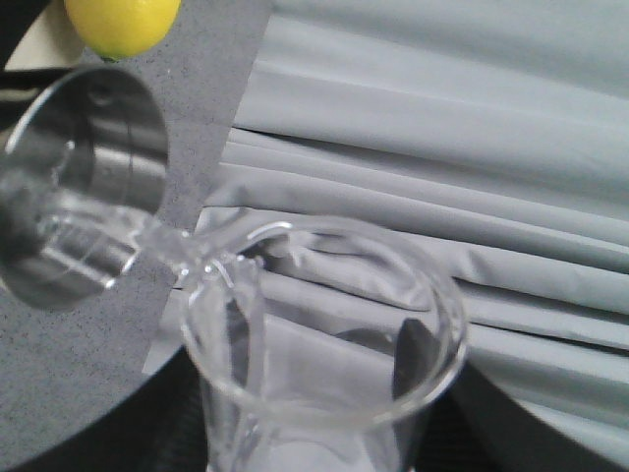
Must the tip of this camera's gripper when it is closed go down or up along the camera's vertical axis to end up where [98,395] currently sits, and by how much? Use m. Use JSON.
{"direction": "down", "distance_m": 0.137}

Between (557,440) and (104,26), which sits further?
(104,26)

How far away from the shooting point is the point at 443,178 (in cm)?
64.2

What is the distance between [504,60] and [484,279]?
12.70 inches

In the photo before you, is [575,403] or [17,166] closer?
[17,166]

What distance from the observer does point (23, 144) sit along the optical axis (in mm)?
97

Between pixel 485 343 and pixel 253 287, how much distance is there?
19.11 inches

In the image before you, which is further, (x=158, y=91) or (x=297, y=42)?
(x=297, y=42)

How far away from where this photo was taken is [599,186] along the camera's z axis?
60.3 centimetres

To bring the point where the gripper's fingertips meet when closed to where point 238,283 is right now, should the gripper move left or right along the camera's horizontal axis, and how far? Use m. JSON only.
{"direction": "left", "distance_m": 0.019}

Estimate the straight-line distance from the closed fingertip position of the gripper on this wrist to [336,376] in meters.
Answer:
0.009

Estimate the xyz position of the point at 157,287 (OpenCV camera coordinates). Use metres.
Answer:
(-0.183, 0.071, 0.552)

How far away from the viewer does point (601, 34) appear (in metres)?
0.65

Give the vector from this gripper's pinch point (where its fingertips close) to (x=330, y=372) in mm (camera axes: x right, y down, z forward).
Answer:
(3, 5, 5)

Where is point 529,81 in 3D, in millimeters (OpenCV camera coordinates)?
(295, -202, 678)

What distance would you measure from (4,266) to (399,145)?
22.83 inches

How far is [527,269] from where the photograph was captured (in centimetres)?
56.1

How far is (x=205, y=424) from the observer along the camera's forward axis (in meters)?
0.10

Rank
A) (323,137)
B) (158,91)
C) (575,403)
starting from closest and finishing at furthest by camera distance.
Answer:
(158,91) < (575,403) < (323,137)

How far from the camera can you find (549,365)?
0.53 meters

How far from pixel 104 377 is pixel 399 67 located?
54.1cm

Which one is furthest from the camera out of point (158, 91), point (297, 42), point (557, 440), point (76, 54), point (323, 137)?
point (297, 42)

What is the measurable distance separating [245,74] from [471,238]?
368 millimetres

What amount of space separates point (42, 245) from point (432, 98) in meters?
0.60

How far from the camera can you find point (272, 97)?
0.67 metres

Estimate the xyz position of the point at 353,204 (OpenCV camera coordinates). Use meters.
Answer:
(0.044, -0.027, 0.603)

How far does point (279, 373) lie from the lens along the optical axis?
0.12 meters
